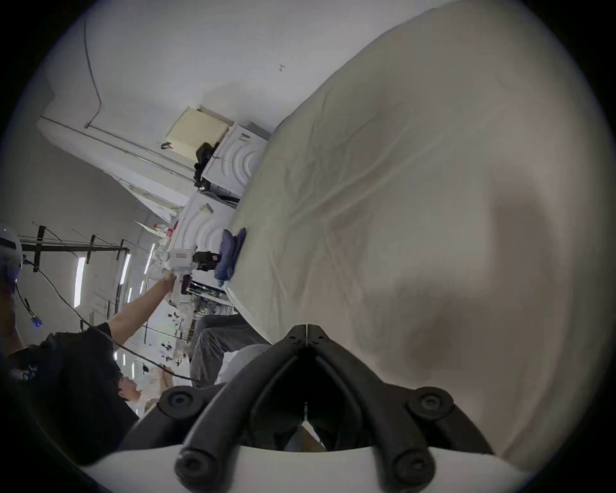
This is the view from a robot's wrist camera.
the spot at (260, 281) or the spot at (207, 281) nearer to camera Should be the spot at (260, 281).
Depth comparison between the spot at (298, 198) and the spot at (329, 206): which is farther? The spot at (298, 198) is farther.
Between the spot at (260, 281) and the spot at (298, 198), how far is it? Looks like 16.4 centimetres.
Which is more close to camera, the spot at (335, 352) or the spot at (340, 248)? The spot at (335, 352).
